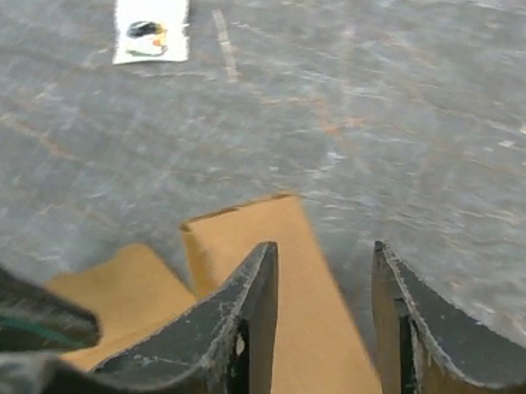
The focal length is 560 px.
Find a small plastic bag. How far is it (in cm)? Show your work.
Location: (153, 9)
Endpoints: (115, 21), (186, 21)
Size in pixels = 186 - 115 = 71 px
Real size ≈ 5.1 cm
Depth = focal length * real size / size in pixels = 560 * 5.1 / 71 = 40.2 cm
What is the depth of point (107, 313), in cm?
31.2
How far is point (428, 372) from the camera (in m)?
0.076
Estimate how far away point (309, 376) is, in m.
0.208
